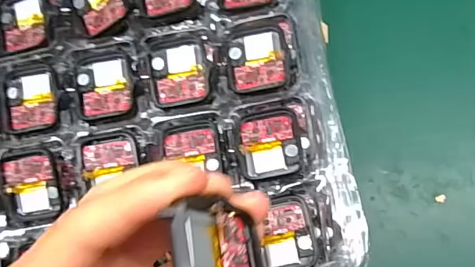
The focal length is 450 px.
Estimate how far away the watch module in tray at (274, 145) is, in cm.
26.6
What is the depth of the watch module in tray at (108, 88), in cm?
28.3
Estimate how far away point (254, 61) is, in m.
0.273
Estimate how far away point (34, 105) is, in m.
0.284
